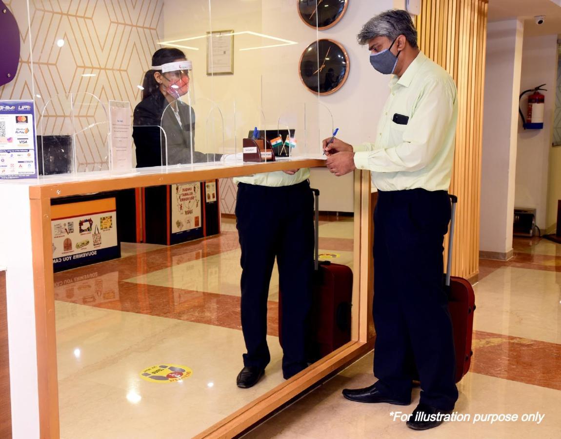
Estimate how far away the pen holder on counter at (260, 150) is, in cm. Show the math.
Opposite edges: (242, 151), (273, 152)
True size ≈ 13.3 cm
Size in pixels = √((273 - 242)² + (152 - 151)²) = 31 px
Focal length ≈ 610 px
Distance from the camera = focal length · true size / size in pixels = 610 · 13.3 / 31 = 261.7 cm
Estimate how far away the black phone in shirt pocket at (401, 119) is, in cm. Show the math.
Opposite edges: (392, 117), (408, 121)
True size ≈ 7.1 cm
Size in pixels = √((408 - 392)² + (121 - 117)²) = 16 px
Distance from the camera = focal length · true size / size in pixels = 610 · 7.1 / 16 = 270.7 cm
